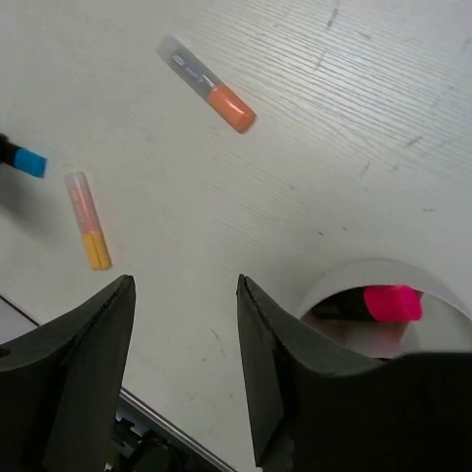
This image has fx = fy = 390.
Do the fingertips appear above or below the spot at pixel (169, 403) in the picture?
above

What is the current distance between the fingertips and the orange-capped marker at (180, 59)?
29.3 cm

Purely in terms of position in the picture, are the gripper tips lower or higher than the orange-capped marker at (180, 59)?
lower

